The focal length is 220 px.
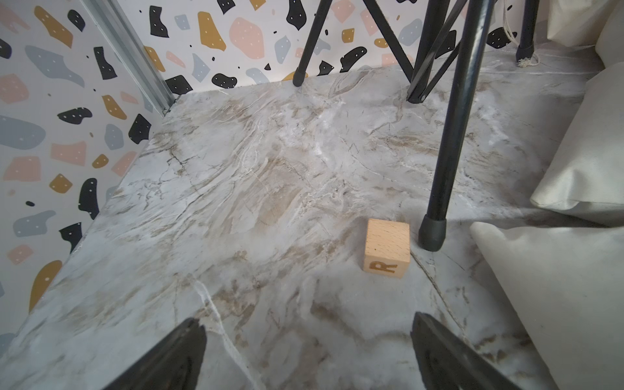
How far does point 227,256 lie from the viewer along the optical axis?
20.1 centimetres

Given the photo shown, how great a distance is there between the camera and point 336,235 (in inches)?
7.72

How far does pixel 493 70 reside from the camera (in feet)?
1.020

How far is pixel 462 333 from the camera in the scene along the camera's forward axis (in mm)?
142

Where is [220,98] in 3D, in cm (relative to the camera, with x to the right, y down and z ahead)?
(-15.6, -17.3, 38.8)

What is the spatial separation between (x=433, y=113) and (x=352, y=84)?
132 millimetres

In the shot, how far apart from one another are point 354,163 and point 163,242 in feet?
0.703

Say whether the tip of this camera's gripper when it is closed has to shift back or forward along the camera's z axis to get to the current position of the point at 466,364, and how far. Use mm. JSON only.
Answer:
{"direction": "back", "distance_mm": 31}

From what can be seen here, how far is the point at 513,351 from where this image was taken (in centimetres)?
13.3

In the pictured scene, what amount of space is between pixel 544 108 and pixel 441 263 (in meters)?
0.238

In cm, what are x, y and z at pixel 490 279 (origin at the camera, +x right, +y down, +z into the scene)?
(13.1, 5.2, 15.7)

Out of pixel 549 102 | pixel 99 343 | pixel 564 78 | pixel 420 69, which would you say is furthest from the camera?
pixel 564 78

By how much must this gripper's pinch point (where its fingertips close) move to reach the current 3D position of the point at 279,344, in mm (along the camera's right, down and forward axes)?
(-20, 43, 58)

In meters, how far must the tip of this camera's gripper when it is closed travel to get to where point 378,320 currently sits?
0.080

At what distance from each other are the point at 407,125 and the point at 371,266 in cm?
18.5

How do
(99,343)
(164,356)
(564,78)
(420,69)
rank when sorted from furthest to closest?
(564,78)
(420,69)
(99,343)
(164,356)

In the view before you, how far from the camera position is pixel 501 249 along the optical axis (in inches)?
5.89

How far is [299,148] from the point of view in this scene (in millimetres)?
274

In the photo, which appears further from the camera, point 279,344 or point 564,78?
point 564,78

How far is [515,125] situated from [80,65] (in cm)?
57.6

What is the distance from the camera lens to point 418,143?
24.8 centimetres

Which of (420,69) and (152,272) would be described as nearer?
(152,272)

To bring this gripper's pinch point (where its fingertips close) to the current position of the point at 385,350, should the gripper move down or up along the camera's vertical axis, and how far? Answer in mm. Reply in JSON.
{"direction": "down", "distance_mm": 40}

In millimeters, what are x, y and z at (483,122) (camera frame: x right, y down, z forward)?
(203, -87, 252)

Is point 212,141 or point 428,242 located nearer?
point 428,242

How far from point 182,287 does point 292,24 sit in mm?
380

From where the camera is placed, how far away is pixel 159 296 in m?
0.188
